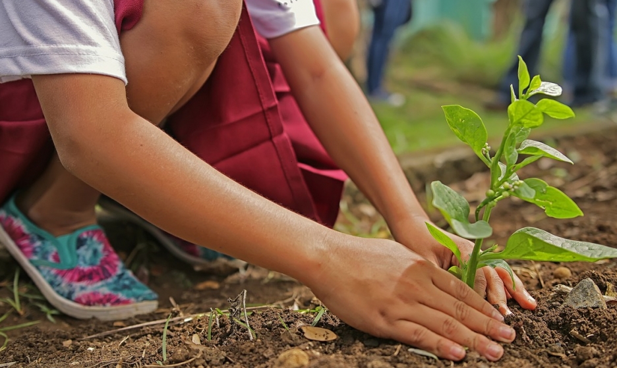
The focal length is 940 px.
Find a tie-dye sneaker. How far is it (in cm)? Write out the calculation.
Position in the image: (175, 243)
Opposite edges: (99, 203), (242, 270)
Apparent span = sqrt((242 - 99)^2 + (270 - 203)^2) = 158 px
Physical span ≈ 16.0 cm
Depth = focal length * physical span / apparent span = 940 * 16.0 / 158 = 95.2 cm
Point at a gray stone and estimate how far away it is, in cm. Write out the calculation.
Position in the image: (585, 296)
Opposite edges: (565, 297), (602, 296)
Apparent span = sqrt((602 - 565)^2 + (297 - 296)^2) = 37 px
Physical span ≈ 2.7 cm
Depth = focal length * physical span / apparent span = 940 * 2.7 / 37 = 68.6 cm
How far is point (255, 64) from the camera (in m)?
0.814
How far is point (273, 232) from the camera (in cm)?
65.6
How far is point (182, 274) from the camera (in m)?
0.947
